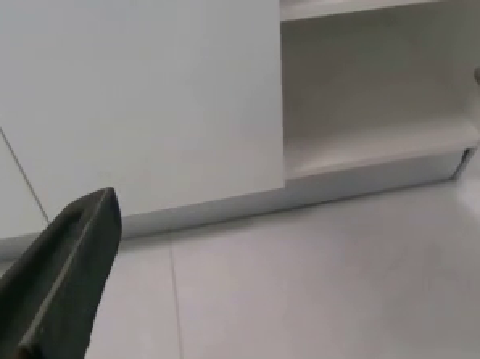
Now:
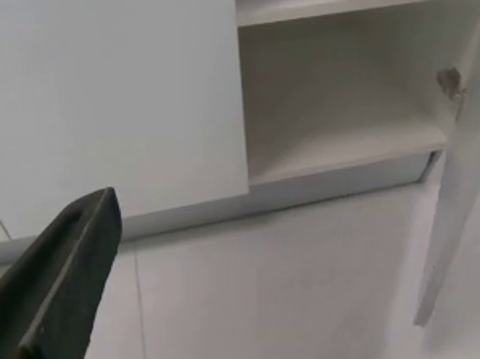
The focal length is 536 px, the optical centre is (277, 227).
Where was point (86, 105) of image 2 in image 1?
[130, 98]
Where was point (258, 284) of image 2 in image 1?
[292, 278]
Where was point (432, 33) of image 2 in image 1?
[471, 29]
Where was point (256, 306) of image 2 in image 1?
[291, 300]
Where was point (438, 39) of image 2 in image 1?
[477, 35]
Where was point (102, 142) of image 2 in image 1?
[144, 135]
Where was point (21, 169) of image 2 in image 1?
[66, 161]
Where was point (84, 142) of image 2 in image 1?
[127, 135]
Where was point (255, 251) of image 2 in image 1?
[289, 246]
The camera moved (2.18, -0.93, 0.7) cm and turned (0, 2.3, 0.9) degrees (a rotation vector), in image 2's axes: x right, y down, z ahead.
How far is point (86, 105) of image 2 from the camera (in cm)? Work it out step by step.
In image 1: (130, 98)
Lens distortion: small
With the camera's turn undone = (130, 98) rotated by (0, -2.3, -0.9) degrees = (105, 99)
Parallax in x = 105 - 86 = 19 px
Pixels from centre = 105 - 277 = -172 px
Depth = (focal length * move right - pixels from centre * move ahead) / parallax = (536 * 2.18 - (-172) * 0.7) / 19 = (1168.48 - (-120.4)) / 19 = 1288.88 / 19 = 67.8 cm
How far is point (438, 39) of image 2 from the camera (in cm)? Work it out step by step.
In image 1: (477, 35)
Lens distortion: small
With the camera's turn undone = (477, 35) rotated by (0, -2.3, -0.9) degrees = (450, 35)
Parallax in x = 450 - 438 = 12 px
Pixels from centre = 450 - 277 = 173 px
Depth = (focal length * move right - pixels from centre * move ahead) / parallax = (536 * 2.18 - 173 * 0.7) / 12 = (1168.48 - 121.1) / 12 = 1047.38 / 12 = 87.3 cm
